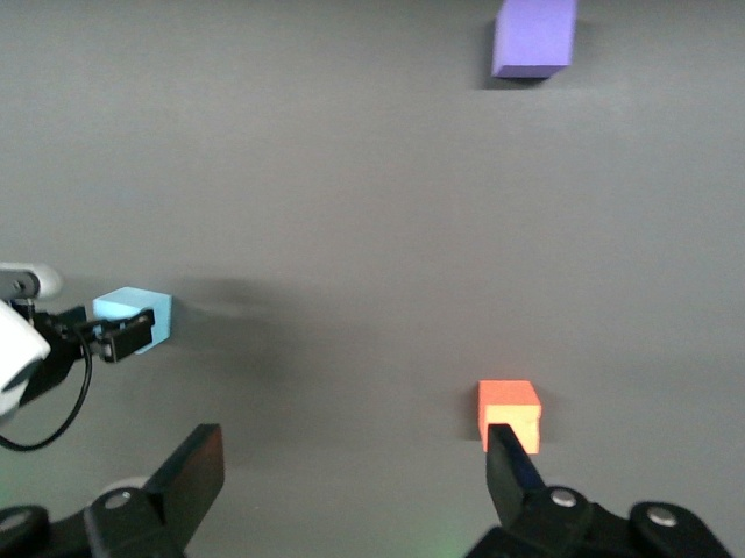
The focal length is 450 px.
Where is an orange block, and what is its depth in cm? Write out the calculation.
Location: (508, 401)
Endpoints: (479, 417), (539, 417)
Apparent size = 539 - 479 = 60 px
Actual size ≈ 6.8 cm
Distance from the camera = focal length · actual size / apparent size = 450 · 6.8 / 60 = 51.0 cm
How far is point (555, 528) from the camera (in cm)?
9.4
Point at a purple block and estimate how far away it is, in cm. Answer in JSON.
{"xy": [533, 37], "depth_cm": 42.1}
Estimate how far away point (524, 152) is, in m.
0.496
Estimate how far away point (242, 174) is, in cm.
53.3
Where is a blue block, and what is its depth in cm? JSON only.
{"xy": [125, 302], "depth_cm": 53.5}
